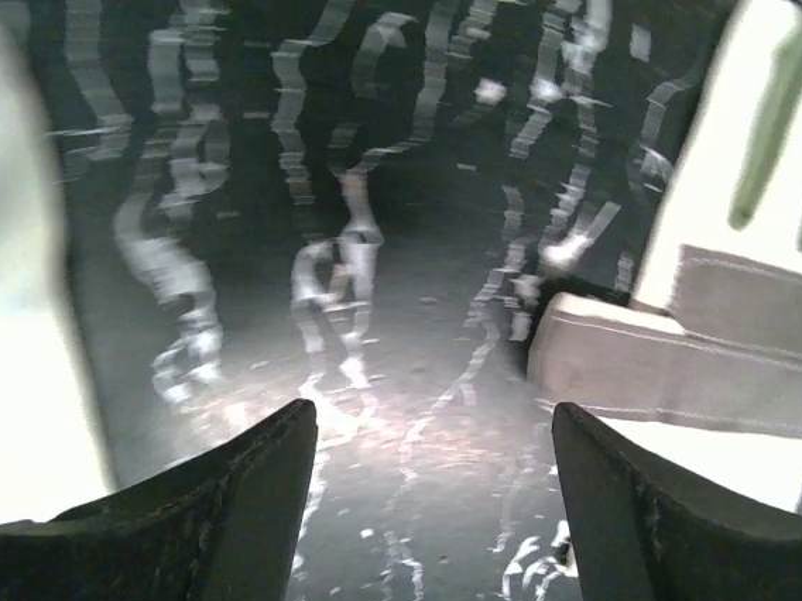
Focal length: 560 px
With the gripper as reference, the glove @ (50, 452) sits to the left.
